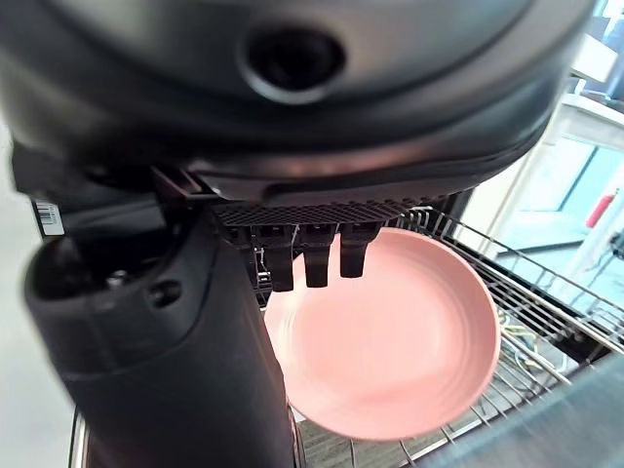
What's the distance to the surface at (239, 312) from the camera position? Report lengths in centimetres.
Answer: It's 7.2 cm away.
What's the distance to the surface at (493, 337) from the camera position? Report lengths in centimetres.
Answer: It's 24.9 cm away.
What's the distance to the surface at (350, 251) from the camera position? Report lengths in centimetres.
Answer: It's 14.6 cm away.
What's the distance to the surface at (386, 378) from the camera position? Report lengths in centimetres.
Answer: It's 26.9 cm away.
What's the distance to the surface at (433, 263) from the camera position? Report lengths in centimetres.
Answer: It's 29.9 cm away.
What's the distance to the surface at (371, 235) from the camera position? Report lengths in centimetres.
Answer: It's 12.8 cm away.
